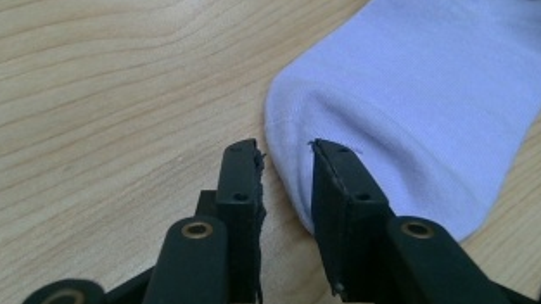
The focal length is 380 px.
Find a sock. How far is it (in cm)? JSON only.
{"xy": [424, 85], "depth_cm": 14.4}
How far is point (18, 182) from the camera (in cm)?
10.4
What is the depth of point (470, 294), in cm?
5.3
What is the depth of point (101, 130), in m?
0.117
